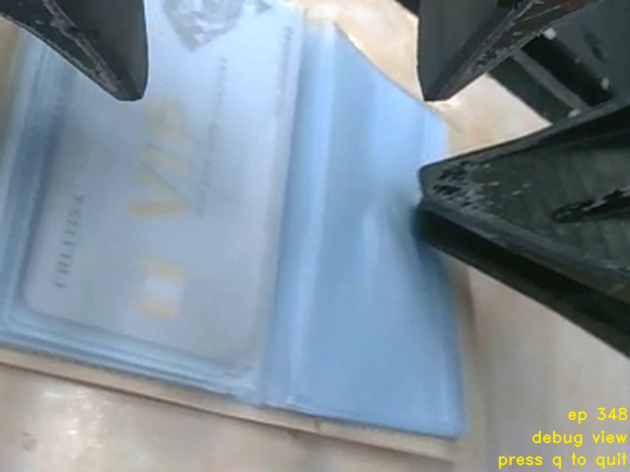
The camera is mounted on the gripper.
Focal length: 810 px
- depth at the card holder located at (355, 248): 20.5 centimeters
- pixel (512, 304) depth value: 26.7 centimeters
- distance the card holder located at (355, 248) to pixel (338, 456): 5.1 centimeters
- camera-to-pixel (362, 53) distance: 23.2 centimeters
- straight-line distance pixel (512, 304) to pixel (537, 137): 7.7 centimeters
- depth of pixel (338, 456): 19.9 centimeters
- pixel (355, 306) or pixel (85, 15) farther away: Pixel (355, 306)
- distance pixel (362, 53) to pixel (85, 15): 14.2 centimeters
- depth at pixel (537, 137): 20.6 centimeters
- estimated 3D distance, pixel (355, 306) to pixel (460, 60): 9.6 centimeters
